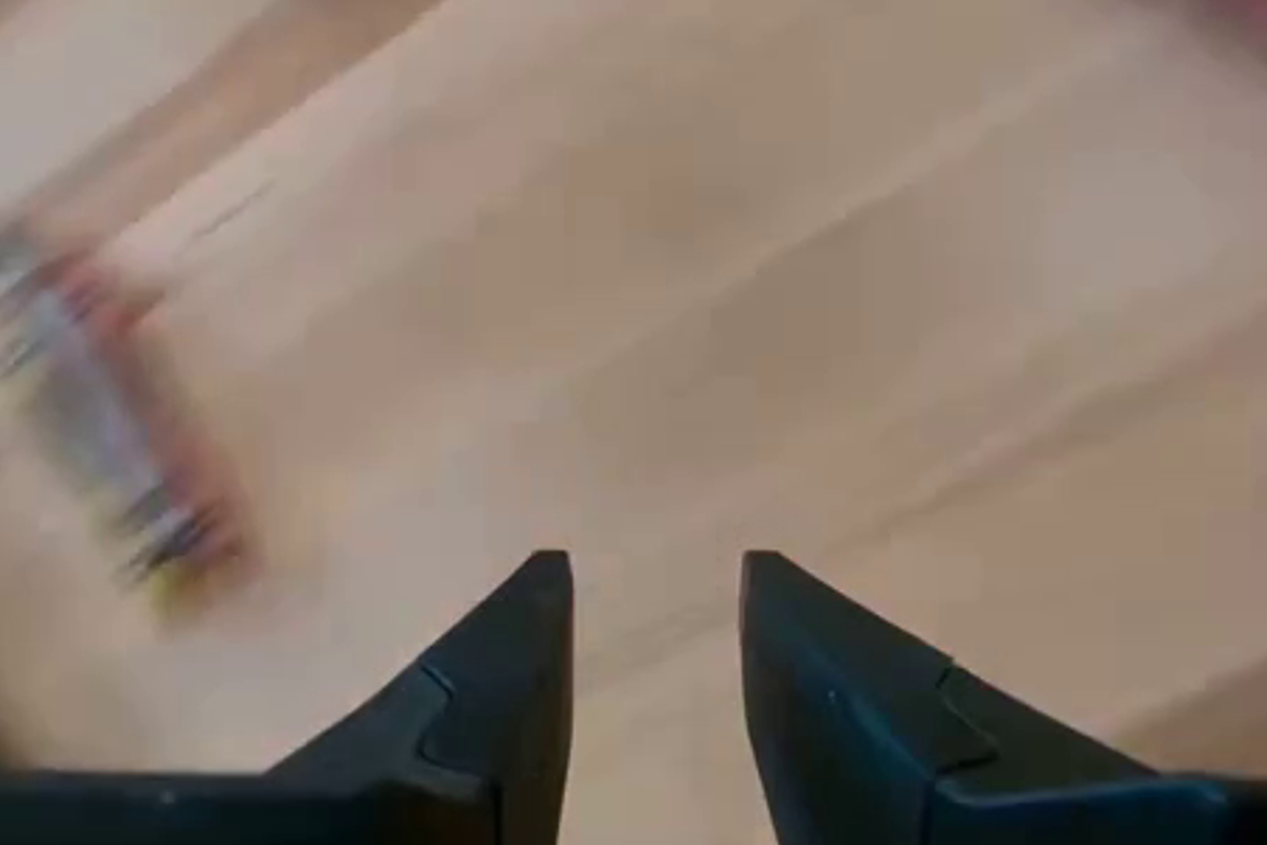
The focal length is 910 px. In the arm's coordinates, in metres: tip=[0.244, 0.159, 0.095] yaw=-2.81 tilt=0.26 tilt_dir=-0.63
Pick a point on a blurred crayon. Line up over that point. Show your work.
Blurred crayon: pixel (108, 433)
Going straight down, the gripper lands at: (697, 461)
Gap right in the image ≈ -0.149 m
Gap up in the image ≈ 0.005 m
Image right, in the arm's axes = (cos(yaw), sin(yaw)) = (cos(-2.81), sin(-2.81)) = (-0.946, -0.326)
Image up, in the arm's axes = (-sin(yaw), cos(yaw)) = (0.326, -0.946)
Move = gap right × image right + gap up × image up = -0.149 × (-0.946, -0.326) + 0.005 × (0.326, -0.946) = (0.143, 0.044) m
Goal = tip + move = (0.244, 0.159) + (0.143, 0.044) = (0.387, 0.203) m
Length of the move = √(0.143² + 0.044²) = 0.150 m
Lined up before moving (within 0.02 m)? 0.150 ≥ 0.02, so no
